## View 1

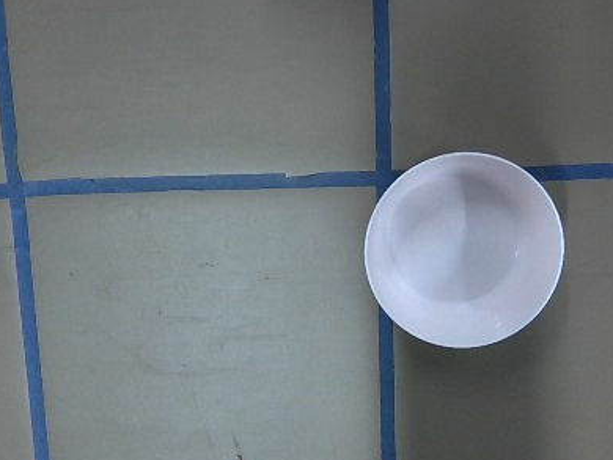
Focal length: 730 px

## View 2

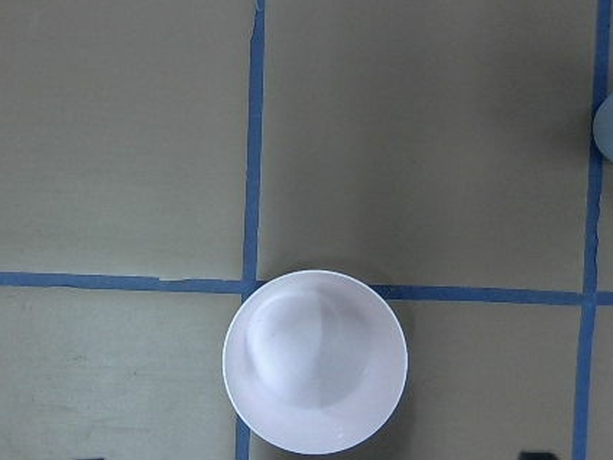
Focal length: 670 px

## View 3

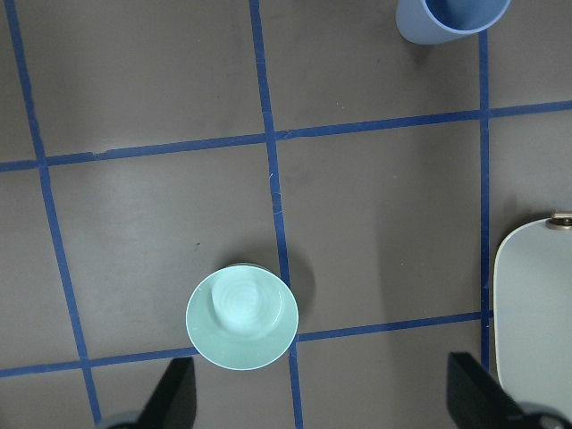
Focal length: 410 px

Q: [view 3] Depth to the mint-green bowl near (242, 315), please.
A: Approx. 47.9cm.
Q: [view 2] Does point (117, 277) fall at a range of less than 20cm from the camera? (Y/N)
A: N.
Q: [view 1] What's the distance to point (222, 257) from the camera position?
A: Approx. 48.5cm.
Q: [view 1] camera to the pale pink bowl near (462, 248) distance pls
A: Approx. 47.3cm.
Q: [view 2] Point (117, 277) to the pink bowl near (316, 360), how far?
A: Approx. 15.3cm.
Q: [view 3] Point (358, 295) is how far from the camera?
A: Approx. 48.5cm.
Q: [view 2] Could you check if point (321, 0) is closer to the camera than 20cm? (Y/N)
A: N.
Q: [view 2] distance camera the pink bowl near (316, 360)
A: Approx. 47.7cm.
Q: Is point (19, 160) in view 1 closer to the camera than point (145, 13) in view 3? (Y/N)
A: N.
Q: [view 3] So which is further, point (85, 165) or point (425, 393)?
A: Point (425, 393).
